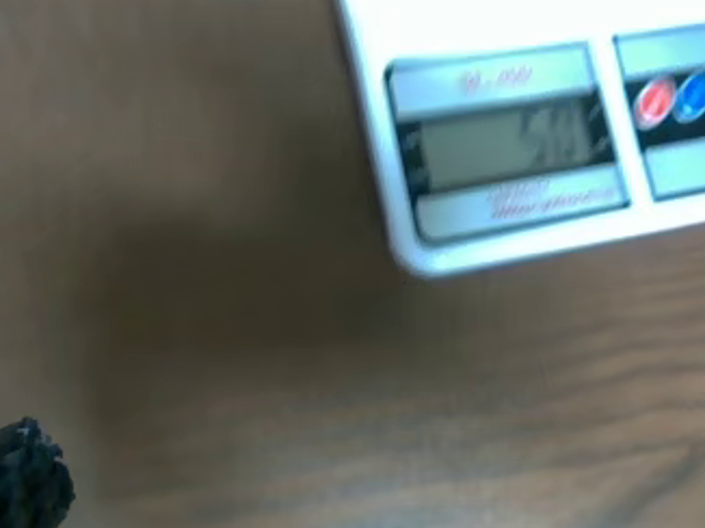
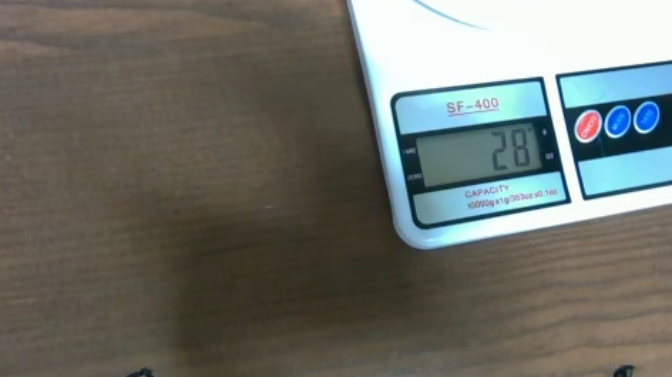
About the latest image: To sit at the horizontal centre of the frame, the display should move left.
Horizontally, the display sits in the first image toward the right.
